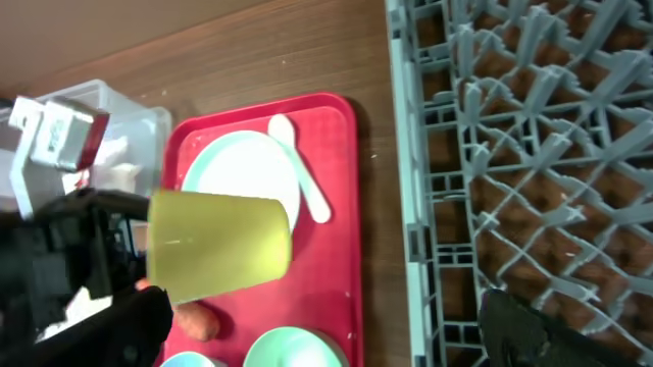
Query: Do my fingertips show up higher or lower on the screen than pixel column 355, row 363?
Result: higher
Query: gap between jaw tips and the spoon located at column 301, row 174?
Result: 30.9 cm
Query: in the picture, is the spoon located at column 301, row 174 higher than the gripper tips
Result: yes
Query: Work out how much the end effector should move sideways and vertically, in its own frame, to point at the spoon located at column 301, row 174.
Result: left 2.7 cm, then down 8.6 cm
